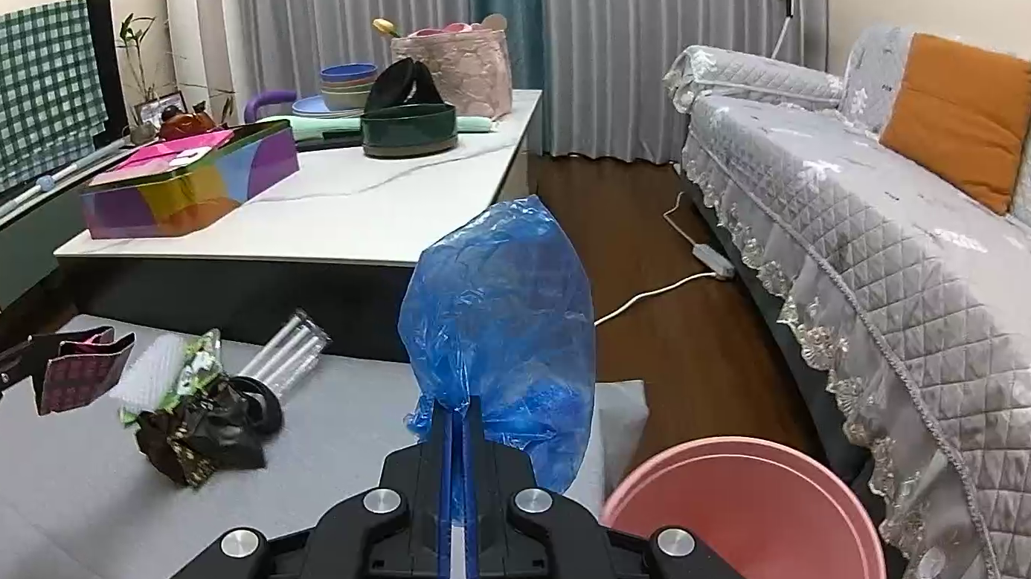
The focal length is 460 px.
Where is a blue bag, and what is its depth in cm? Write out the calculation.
Pixel: (494, 322)
Edges: (404, 344), (594, 344)
Apparent size = 594 - 404 = 190 px
Physical size ≈ 5.7 cm
Depth = focal length × physical size / apparent size = 460 × 5.7 / 190 = 13.8 cm
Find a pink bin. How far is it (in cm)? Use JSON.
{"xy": [762, 503], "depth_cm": 31.3}
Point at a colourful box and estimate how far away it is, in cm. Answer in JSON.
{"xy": [172, 188], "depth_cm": 40.1}
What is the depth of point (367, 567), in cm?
6.6
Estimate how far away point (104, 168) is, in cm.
123.0
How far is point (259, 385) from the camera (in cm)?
32.4
